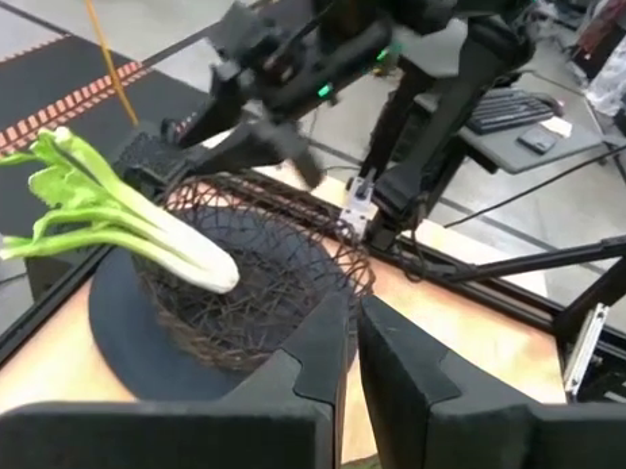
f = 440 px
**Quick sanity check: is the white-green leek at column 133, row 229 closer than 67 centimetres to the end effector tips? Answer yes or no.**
Yes

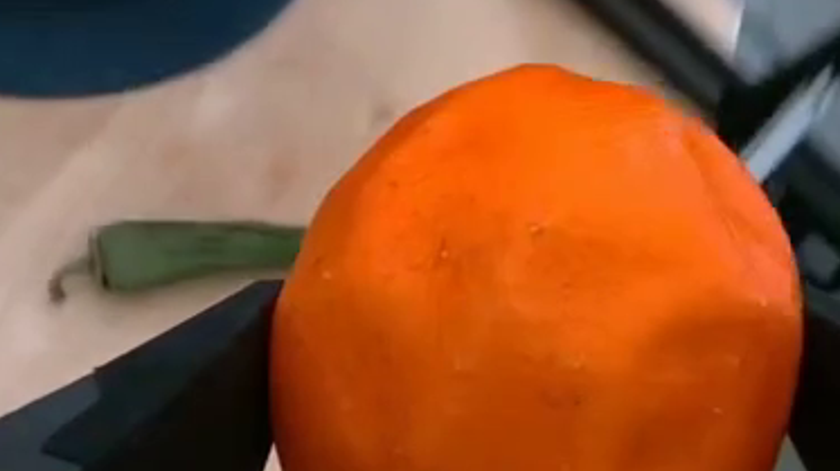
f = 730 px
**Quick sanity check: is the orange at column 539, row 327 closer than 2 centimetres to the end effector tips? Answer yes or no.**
No

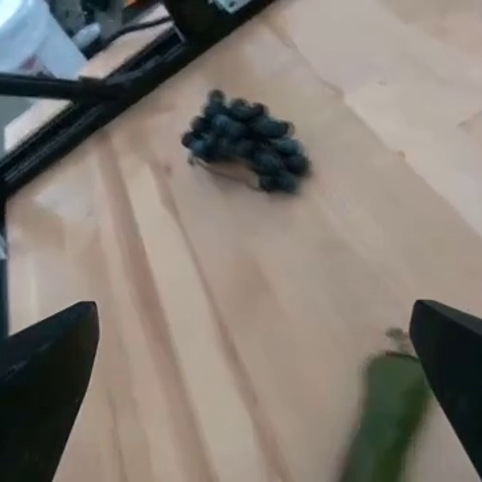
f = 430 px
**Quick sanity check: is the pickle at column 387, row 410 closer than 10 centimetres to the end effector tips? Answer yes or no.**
No

